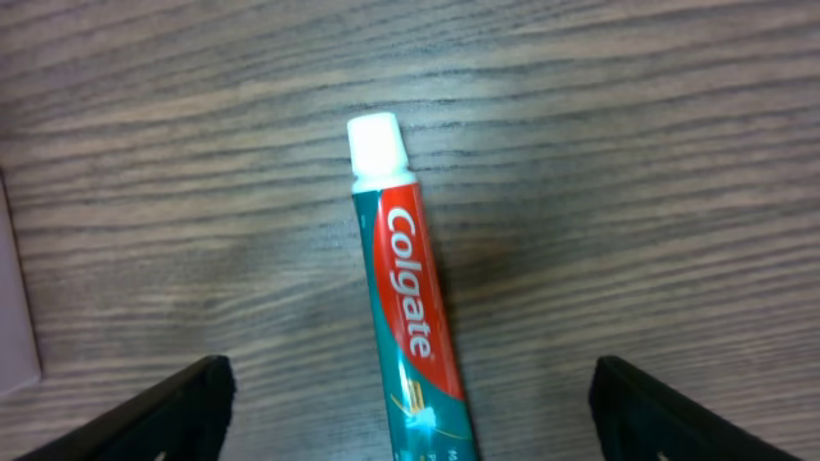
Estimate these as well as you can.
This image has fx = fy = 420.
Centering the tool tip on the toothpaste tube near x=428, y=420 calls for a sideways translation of 7 millimetres to the right.
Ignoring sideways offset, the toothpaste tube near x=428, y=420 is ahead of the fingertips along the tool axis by 20 millimetres.
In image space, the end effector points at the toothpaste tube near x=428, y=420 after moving down.
